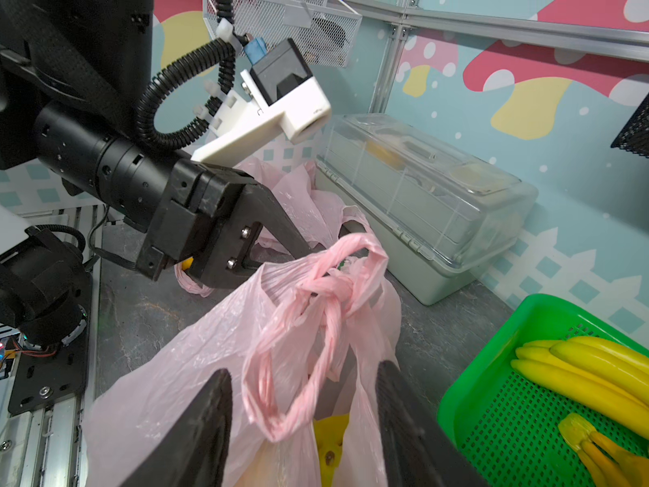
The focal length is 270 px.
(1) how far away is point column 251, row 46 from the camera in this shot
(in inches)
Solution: Around 6.0 inches.
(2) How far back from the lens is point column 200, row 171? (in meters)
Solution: Its depth is about 0.138 meters.
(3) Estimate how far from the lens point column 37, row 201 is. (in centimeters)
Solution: Roughly 50.1 centimeters from the viewpoint.
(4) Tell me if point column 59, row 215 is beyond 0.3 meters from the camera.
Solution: yes
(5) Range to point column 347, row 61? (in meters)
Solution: Somewhere near 0.531 meters.
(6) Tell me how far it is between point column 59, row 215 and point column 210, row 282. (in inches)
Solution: It's about 23.5 inches.
